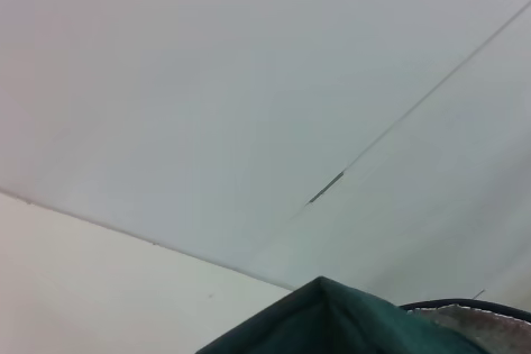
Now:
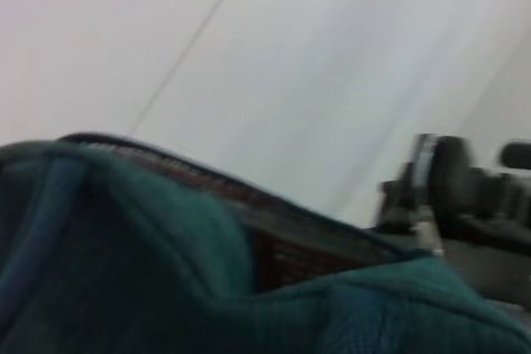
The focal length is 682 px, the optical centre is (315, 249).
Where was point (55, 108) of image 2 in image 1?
[302, 132]
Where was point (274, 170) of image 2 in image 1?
[472, 206]
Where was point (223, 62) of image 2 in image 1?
[463, 105]
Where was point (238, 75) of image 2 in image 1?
[472, 119]
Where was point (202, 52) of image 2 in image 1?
[447, 95]
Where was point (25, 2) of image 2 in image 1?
[309, 39]
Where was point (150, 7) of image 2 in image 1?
[416, 51]
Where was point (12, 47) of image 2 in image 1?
[285, 77]
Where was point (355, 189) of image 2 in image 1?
out of view
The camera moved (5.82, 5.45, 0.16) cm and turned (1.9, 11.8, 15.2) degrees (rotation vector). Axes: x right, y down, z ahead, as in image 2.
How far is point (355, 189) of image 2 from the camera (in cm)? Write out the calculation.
Same point in image 1: out of view, so can't triangulate
Depth by eye ≈ 129.5 cm
